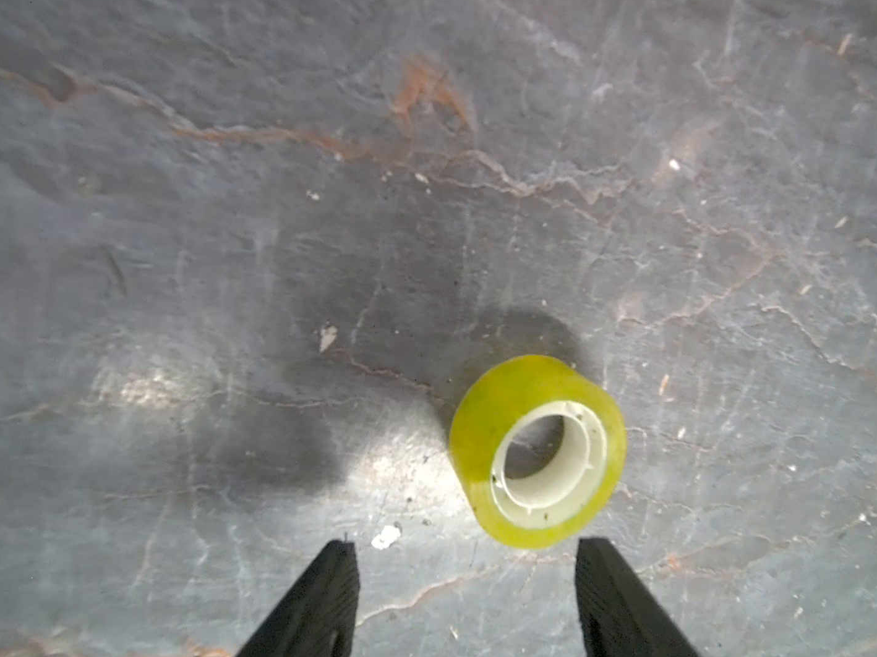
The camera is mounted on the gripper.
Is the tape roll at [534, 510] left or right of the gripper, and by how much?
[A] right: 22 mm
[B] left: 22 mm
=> [A]
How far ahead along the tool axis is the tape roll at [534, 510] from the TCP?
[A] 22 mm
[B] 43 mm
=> [A]
